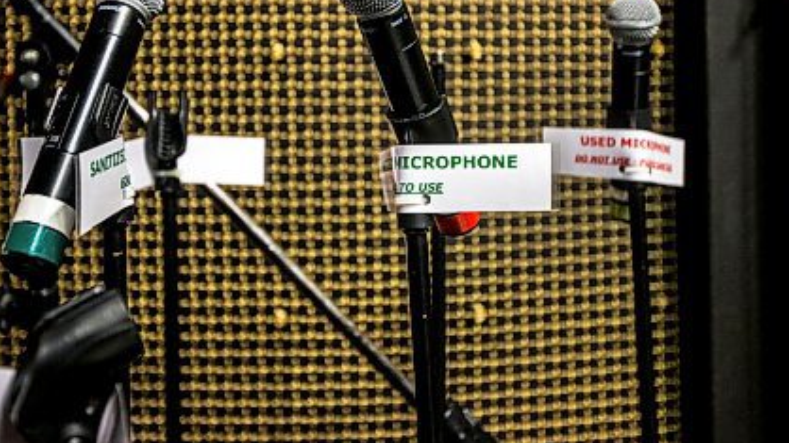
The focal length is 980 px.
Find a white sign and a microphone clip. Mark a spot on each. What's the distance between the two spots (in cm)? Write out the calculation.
White sign: pixel (189, 164), depth ≈ 83.9 cm
Microphone clip: pixel (167, 136), depth ≈ 76.7 cm
Difference in the image plane ≈ 2.4 cm
Depth difference = 83.9 - 76.7 = 7.2 cm
Total distance = √(difference in the image plane² + depth difference²) = √(2.4² + 7.2²) = 7.6 cm
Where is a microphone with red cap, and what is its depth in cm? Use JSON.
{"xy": [397, 57], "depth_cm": 64.0}
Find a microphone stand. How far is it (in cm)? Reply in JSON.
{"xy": [421, 328], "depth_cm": 65.5}
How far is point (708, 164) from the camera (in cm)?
106.6
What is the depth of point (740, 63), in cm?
106.4
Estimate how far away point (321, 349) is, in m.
1.102
